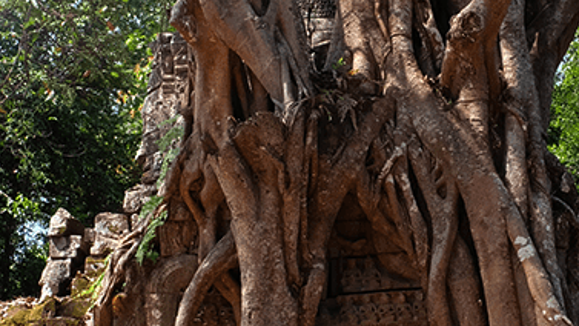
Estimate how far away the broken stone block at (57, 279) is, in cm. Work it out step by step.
Edges: (50, 258), (50, 297)
Physical size ~ 23.1 cm
Size in the image = 297 - 258 = 39 px
Focal length ~ 1140 px
Depth = focal length * physical size / size in the image = 1140 * 23.1 / 39 = 675.2 cm
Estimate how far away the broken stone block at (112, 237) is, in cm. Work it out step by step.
Edges: (106, 212), (106, 256)
Physical size ~ 25.6 cm
Size in the image = 256 - 212 = 44 px
Depth = focal length * physical size / size in the image = 1140 * 25.6 / 44 = 663.3 cm
